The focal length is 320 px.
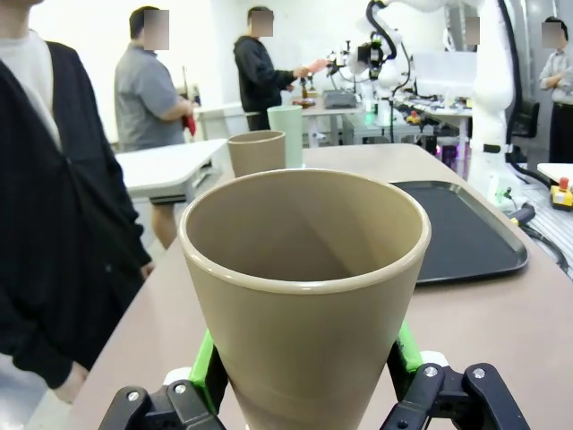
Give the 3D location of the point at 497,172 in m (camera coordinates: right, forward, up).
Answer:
(0.658, 0.857, 0.148)

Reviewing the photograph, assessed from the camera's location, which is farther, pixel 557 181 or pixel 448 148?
pixel 448 148

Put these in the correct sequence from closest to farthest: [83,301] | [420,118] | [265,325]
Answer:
[265,325], [83,301], [420,118]

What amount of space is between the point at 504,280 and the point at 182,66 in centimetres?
434.9

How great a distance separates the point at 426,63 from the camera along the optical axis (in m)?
2.197

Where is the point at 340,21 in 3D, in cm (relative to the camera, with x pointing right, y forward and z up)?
(78.9, 404.5, 284.9)

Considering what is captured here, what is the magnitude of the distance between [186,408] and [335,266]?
89 mm

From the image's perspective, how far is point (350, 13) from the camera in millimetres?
3970

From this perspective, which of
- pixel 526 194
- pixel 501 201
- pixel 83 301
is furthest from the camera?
pixel 526 194

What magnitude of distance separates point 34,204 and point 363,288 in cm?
52.4

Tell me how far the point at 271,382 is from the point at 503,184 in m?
1.037

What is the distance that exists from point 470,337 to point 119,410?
31.1 centimetres

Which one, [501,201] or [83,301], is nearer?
[83,301]

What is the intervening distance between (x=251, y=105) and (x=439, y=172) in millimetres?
1648

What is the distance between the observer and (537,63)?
2.342m

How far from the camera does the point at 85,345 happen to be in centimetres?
48.4

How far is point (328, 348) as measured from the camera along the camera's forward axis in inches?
3.09

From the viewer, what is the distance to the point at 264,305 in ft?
0.235

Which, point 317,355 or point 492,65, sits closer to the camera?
point 317,355

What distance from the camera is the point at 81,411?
21.9 centimetres

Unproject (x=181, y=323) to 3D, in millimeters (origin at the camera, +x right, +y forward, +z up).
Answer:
(-116, 335, -115)

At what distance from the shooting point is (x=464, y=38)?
3.557 meters

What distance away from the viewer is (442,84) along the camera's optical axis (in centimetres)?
207.2
